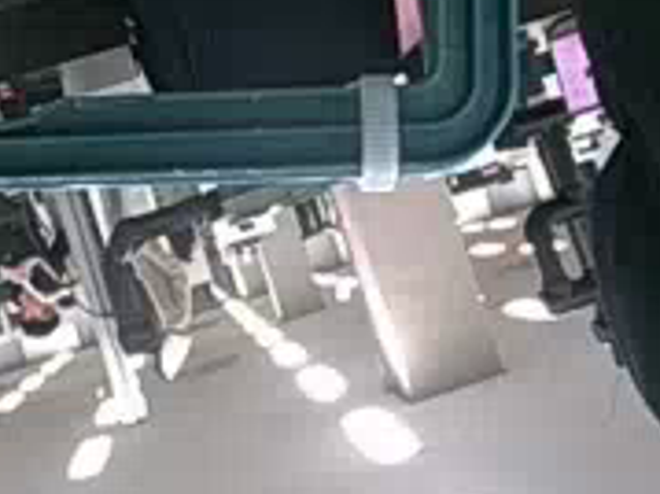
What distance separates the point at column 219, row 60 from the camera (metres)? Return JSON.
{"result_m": 2.33}
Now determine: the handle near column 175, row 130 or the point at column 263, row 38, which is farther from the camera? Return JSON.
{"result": "point at column 263, row 38"}
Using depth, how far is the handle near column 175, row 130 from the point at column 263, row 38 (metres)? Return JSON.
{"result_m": 2.28}
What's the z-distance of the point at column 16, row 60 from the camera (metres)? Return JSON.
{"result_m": 2.47}
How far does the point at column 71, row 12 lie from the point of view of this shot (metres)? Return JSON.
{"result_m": 2.51}
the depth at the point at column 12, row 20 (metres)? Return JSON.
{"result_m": 2.45}
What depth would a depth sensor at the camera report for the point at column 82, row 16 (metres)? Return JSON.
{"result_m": 2.52}
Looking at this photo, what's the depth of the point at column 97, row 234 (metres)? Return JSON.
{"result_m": 2.61}
